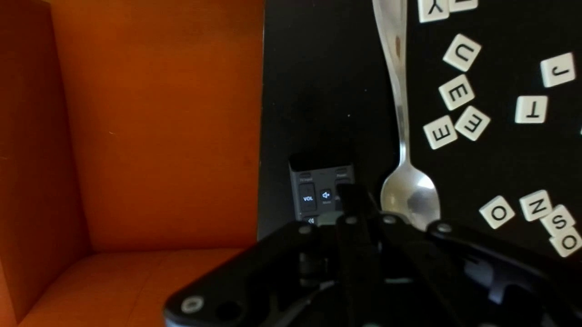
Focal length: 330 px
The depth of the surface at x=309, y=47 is 23.1 cm.
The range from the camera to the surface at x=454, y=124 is 23.8 cm.
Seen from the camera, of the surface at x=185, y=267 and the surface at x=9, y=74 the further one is the surface at x=185, y=267.
